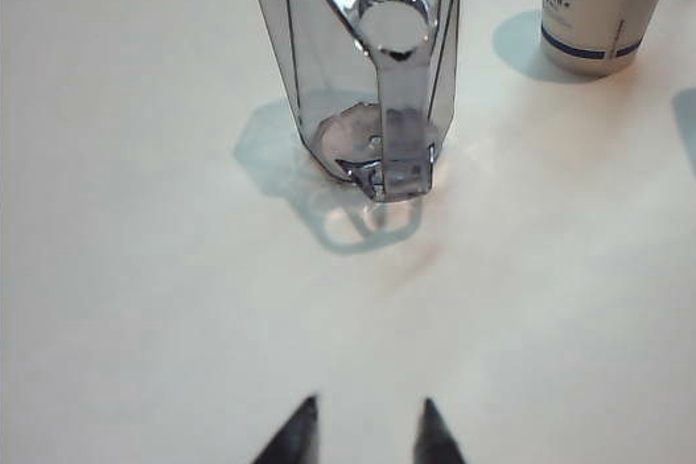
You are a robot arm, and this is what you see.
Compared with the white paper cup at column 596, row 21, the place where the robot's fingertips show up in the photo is lower.
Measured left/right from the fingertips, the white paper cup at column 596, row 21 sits 9.0 centimeters right.
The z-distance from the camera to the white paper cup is 29.5 centimeters.
